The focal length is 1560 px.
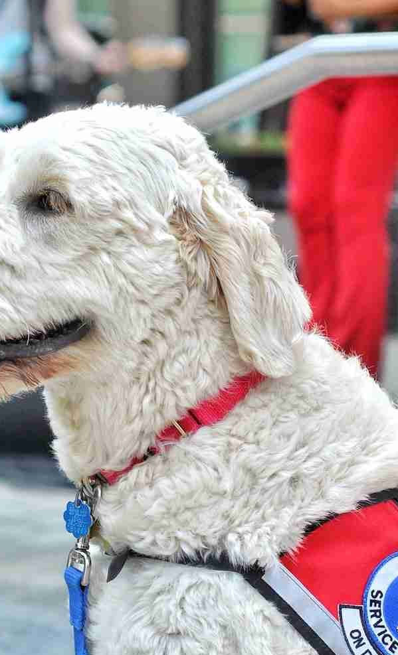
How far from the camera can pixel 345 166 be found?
4795 millimetres

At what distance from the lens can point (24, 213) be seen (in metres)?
1.79

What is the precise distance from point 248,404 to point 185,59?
1031 centimetres

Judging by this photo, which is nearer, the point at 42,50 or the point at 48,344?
the point at 48,344

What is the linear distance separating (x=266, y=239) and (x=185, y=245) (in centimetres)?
9

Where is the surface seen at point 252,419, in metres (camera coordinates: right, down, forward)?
(0.06, 0.10, 1.76)

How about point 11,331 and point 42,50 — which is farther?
point 42,50

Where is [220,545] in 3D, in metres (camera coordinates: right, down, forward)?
(0.02, 0.24, 1.73)

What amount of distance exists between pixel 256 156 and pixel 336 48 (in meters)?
8.97

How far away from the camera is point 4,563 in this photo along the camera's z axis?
431 cm

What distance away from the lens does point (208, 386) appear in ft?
5.80

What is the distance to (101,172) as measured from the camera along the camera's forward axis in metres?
1.76

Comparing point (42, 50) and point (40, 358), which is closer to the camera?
point (40, 358)

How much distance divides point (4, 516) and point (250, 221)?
3366 mm

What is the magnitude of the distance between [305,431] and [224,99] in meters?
1.08

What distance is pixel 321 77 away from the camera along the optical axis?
2.66 metres

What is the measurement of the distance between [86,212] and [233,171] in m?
9.44

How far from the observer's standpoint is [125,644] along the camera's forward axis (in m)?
1.72

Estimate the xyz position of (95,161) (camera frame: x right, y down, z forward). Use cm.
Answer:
(-12, -19, 177)

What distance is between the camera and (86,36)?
780 centimetres

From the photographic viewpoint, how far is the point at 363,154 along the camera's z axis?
4.75 m
